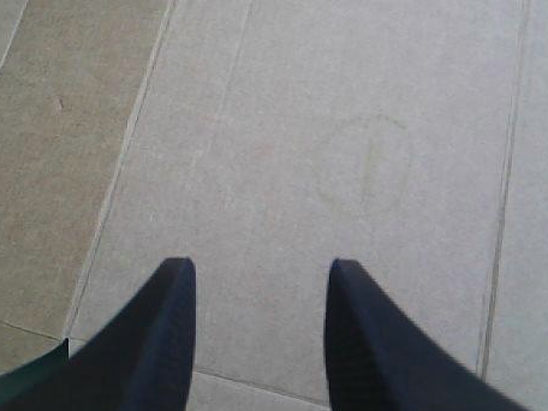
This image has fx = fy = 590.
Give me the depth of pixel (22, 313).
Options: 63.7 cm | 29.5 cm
29.5 cm
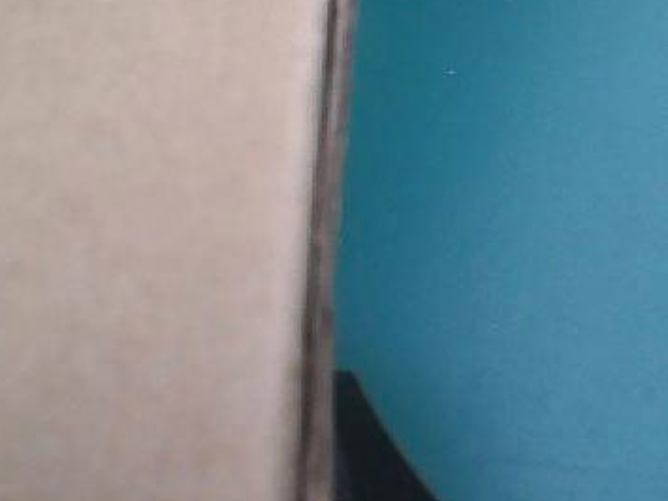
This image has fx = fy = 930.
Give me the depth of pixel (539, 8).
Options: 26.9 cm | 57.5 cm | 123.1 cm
26.9 cm
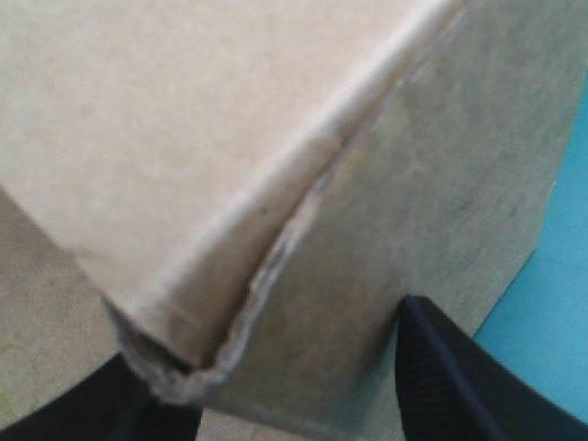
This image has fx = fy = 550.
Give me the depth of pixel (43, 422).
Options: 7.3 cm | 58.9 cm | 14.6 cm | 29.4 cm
7.3 cm
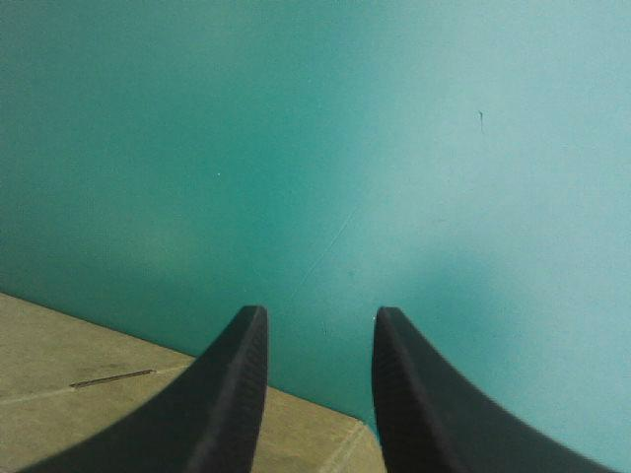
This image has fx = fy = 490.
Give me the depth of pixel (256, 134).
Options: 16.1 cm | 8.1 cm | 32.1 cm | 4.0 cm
32.1 cm
